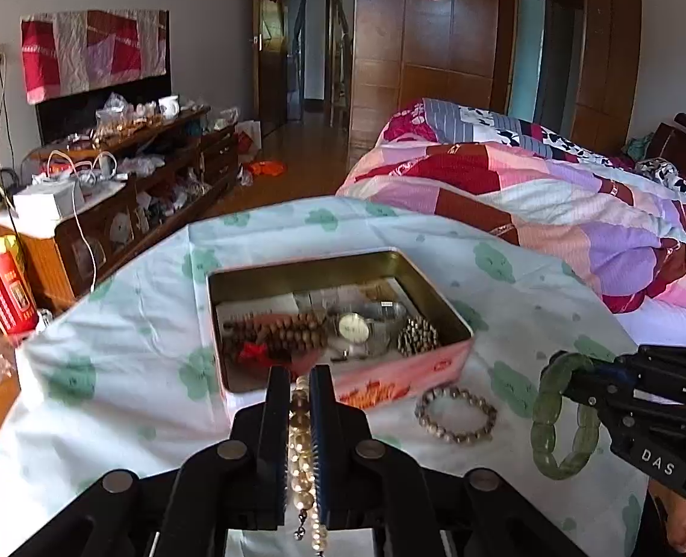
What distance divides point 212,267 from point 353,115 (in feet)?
9.825

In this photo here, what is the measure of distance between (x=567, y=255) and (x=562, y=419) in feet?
1.563

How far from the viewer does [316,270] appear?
1.215ft

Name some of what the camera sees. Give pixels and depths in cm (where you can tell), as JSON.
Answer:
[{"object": "cluttered wooden cabinet", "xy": [123, 191], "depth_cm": 115.3}, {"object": "open pink tin", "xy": [418, 375], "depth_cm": 27.1}, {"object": "grey bead bracelet", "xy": [456, 415]}, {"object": "cloth-covered round table", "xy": [123, 348], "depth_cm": 27.9}, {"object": "patchwork quilt", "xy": [563, 209], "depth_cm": 72.3}, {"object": "pearl necklace", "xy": [304, 462]}]

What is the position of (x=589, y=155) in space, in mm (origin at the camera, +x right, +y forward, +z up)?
(1350, 1590, 649)

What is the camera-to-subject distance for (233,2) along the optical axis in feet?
7.284

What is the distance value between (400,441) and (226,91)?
113.49 inches

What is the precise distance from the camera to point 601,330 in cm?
34.7

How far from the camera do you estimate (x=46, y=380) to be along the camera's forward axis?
0.728ft

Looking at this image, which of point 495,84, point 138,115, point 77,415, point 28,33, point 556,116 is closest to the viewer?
point 77,415

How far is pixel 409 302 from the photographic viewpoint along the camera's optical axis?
0.377 metres

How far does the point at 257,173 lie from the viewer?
93.41 inches

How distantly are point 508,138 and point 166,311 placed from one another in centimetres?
135.8

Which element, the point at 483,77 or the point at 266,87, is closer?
the point at 483,77

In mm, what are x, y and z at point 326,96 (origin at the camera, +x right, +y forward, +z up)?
(-168, 4501, 2407)

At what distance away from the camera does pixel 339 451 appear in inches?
3.15

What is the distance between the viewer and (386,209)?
1.822 feet

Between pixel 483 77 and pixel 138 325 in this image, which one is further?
pixel 483 77
